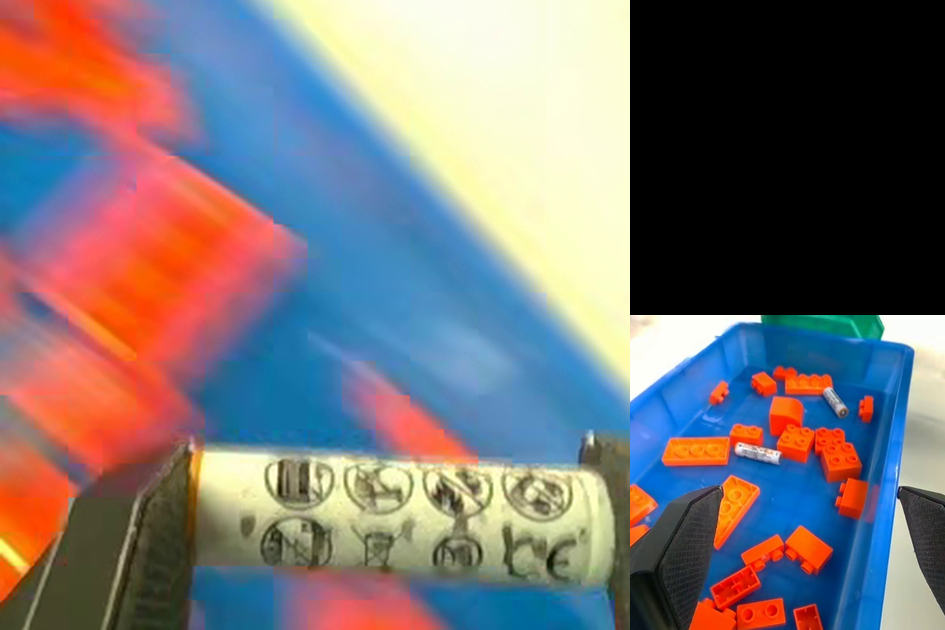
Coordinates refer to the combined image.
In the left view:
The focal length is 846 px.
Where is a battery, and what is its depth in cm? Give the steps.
Location: (390, 518)
Endpoints: (198, 506), (613, 530)
Apparent span = √((613 − 198)² + (530 − 506)²) = 416 px
Real span ≈ 4.6 cm
Depth = focal length × real span ÷ apparent span = 846 × 4.6 ÷ 416 = 9.4 cm
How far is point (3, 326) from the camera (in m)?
0.189
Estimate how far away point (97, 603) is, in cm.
6.7
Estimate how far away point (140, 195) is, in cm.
21.0
